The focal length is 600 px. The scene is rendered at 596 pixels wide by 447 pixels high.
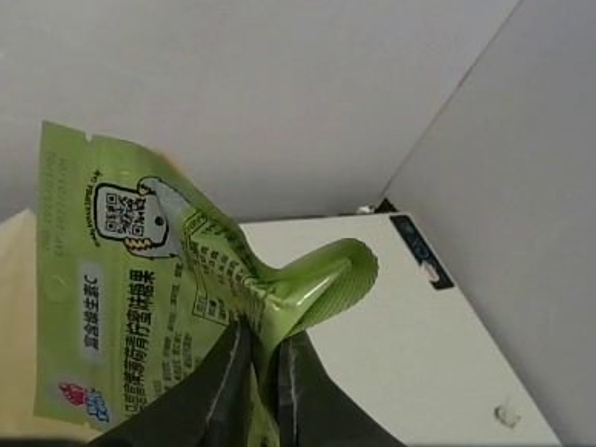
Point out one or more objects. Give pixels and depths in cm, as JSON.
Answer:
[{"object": "crumpled green snack packet", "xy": [148, 301], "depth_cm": 15.7}]

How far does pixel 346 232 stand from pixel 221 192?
0.477 ft

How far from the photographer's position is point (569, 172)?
57.9 centimetres

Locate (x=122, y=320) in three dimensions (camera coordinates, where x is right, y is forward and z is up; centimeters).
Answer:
(-4.8, 16.1, -2.6)

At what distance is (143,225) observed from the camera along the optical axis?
0.493ft

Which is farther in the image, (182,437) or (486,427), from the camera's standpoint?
(486,427)

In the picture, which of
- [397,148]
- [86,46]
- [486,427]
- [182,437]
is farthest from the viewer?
[397,148]

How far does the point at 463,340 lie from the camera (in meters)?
0.63

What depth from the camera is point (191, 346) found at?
155 mm

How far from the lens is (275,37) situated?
505 millimetres

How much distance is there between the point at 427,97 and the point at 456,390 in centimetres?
30.9

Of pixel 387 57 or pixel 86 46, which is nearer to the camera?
pixel 86 46

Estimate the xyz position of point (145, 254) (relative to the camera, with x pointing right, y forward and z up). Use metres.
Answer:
(-0.039, 0.153, -0.008)

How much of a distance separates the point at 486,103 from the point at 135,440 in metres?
0.63

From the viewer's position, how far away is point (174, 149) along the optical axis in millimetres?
554

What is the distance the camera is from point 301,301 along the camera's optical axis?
0.13 meters

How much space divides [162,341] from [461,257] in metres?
0.57

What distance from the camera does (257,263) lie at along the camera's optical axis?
13.7cm
